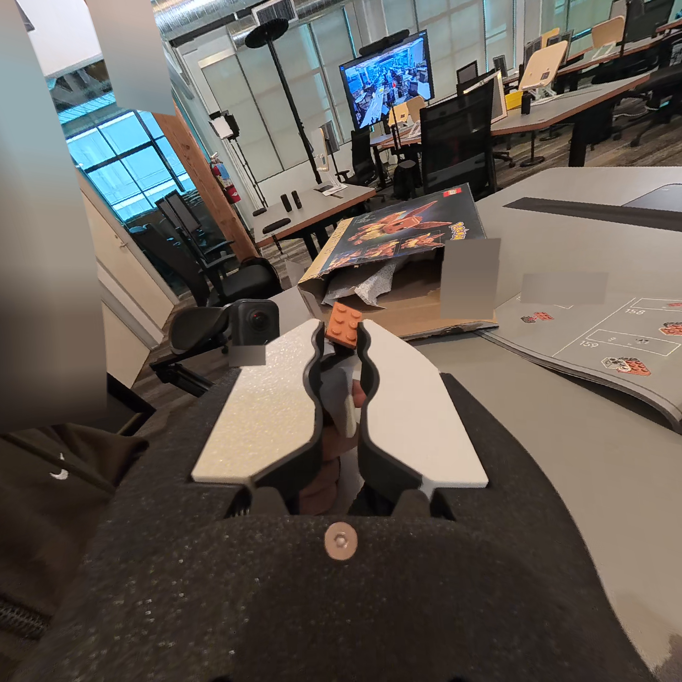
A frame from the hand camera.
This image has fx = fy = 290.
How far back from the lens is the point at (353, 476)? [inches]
9.8 inches
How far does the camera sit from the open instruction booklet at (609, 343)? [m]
0.249 metres
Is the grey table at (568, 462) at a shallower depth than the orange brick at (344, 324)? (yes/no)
no
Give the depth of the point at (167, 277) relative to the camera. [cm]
401.0 centimetres
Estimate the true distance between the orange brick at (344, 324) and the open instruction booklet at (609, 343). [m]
0.255 metres
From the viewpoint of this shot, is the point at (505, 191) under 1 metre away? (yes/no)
yes
